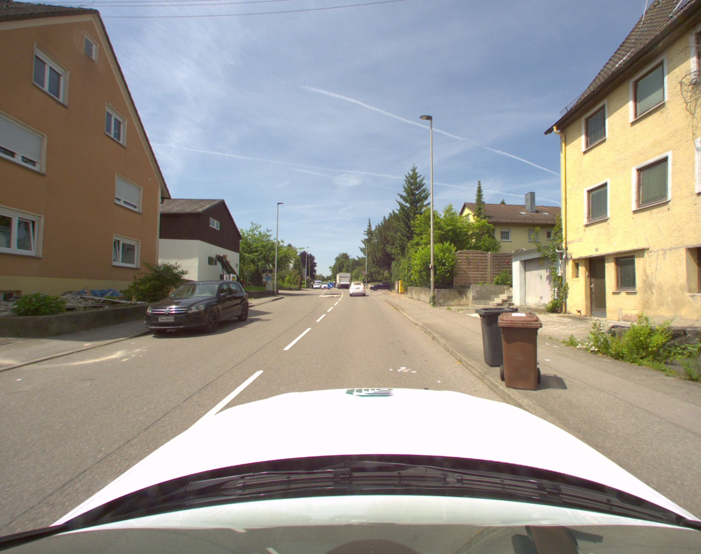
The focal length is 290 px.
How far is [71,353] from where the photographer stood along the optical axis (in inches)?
266

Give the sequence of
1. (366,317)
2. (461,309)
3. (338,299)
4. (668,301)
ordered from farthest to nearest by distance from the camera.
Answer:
1. (338,299)
2. (461,309)
3. (366,317)
4. (668,301)

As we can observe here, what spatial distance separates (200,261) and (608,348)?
81.8ft

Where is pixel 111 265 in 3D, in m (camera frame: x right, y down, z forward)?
(-10.74, -0.52, 13.68)

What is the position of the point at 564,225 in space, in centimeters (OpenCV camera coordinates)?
(789, -186, 1017)

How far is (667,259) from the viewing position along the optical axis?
260 inches

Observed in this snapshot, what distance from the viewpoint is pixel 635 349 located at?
436 cm

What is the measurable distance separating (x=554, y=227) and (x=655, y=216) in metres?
3.21

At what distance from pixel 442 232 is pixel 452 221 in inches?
50.7

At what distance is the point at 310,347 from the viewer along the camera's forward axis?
6.78 m

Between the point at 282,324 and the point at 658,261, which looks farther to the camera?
the point at 282,324

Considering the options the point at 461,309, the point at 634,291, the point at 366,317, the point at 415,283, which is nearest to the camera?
the point at 634,291

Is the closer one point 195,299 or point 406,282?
point 195,299

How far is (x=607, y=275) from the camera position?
327 inches

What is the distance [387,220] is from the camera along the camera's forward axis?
110ft

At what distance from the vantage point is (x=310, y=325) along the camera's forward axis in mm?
10011

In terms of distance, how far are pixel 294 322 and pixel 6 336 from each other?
23.7 feet

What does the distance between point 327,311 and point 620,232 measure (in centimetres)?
1161

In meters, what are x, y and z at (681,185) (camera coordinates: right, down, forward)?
(7.87, -2.15, 6.44)

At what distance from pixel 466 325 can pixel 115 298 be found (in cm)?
1298

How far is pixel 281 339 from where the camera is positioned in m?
7.74

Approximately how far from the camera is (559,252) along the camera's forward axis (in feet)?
34.4

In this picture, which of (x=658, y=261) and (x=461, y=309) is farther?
(x=461, y=309)
